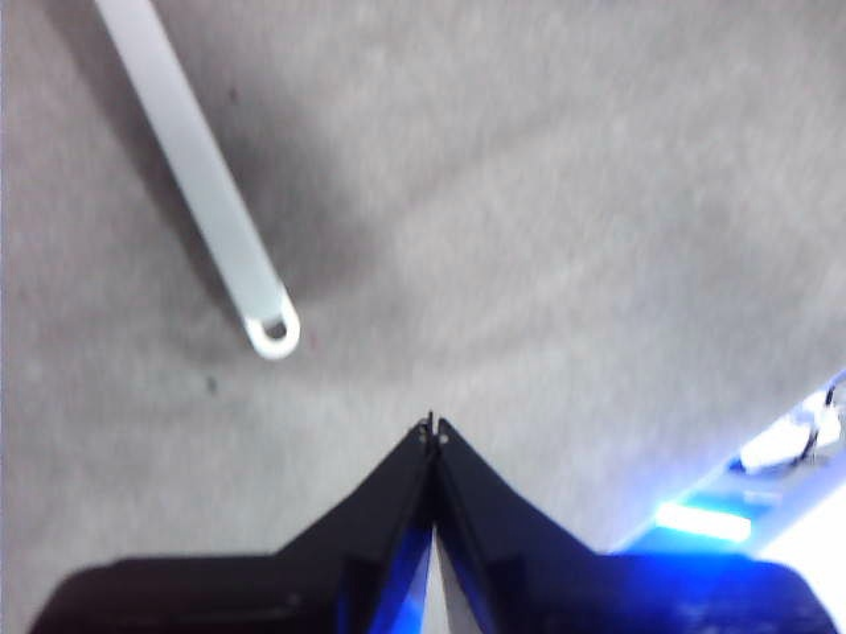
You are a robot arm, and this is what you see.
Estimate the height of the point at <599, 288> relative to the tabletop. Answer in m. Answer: approx. 0.000 meters
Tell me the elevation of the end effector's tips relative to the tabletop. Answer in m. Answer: approx. 0.121 meters
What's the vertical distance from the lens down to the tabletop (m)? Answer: approx. 0.254 meters
